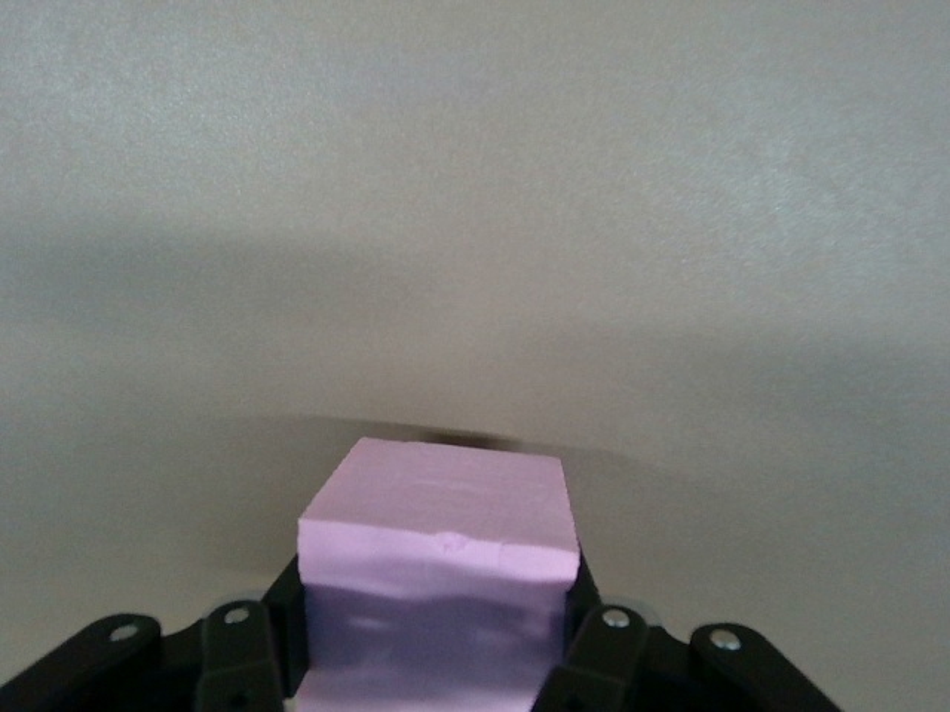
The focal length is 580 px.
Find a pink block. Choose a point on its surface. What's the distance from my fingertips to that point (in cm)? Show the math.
Where the fingertips would meet: pixel (443, 579), depth ≈ 16.4 cm
Pink block: pixel (440, 556), depth ≈ 12.4 cm
Ahead = object depth − fingertip depth = 12.4 − 16.4 = -4.0 cm
Right of the fingertips ≈ 0.2 cm
Down from the fingertips ≈ -2.0 cm
Total distance = √(ahead² + right² + down²) = √((-4.0)² + 0.2² + (-2.0)²) = 4.5 cm
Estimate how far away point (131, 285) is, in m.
0.20
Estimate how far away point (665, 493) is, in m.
0.21
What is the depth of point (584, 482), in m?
0.21
